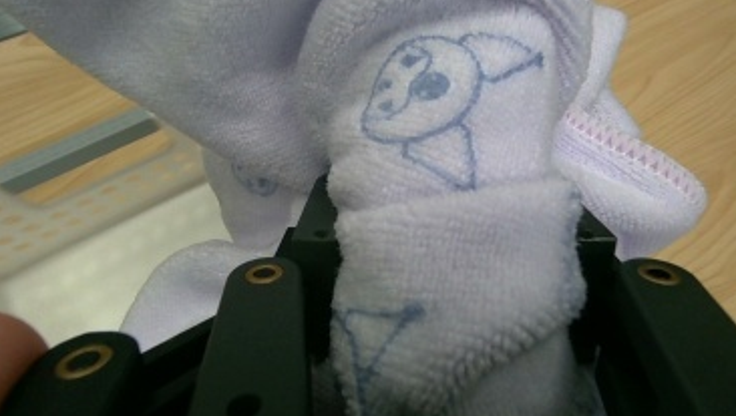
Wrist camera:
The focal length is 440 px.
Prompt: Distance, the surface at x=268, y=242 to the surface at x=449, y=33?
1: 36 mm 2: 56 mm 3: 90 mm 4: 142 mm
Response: 3

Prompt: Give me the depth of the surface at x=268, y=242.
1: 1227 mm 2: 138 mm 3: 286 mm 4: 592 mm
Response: 2

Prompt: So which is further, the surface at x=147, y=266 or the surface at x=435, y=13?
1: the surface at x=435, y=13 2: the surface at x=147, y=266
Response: 2

